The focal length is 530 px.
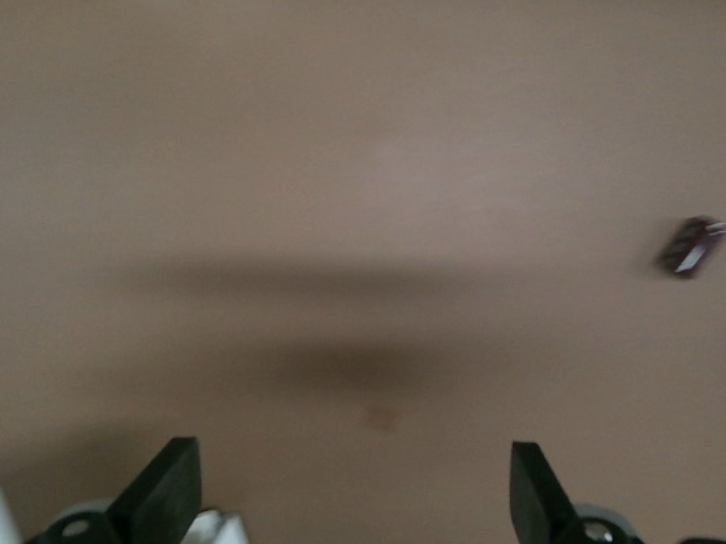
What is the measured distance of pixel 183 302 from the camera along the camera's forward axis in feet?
1.66

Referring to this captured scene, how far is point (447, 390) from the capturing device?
49.0 centimetres

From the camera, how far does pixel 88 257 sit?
0.51 m

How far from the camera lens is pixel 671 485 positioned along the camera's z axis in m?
0.48

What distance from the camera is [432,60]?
1.513 ft

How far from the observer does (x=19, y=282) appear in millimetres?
518

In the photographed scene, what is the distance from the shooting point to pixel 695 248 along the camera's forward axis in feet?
1.42

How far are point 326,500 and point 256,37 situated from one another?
0.43 m

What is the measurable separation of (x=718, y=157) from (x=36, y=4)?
0.63m

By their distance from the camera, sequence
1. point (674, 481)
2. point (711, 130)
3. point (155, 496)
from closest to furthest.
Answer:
point (155, 496), point (711, 130), point (674, 481)

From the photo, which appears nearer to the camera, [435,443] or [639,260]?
[639,260]

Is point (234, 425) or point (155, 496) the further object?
point (234, 425)

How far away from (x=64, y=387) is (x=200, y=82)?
31.7 centimetres

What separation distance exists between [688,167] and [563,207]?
0.12 m

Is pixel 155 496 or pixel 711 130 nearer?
pixel 155 496

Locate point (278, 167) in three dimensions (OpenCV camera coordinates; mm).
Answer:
(-76, -95, 484)

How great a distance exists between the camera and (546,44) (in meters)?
0.45

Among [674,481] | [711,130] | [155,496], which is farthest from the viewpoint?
[674,481]

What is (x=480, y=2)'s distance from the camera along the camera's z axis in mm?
452

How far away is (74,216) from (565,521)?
0.52 m

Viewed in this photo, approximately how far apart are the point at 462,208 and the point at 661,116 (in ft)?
0.63

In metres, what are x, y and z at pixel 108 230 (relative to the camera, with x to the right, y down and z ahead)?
(-0.236, -0.039, 0.505)

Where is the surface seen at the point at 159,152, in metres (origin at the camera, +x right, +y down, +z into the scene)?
(-0.186, -0.110, 0.493)
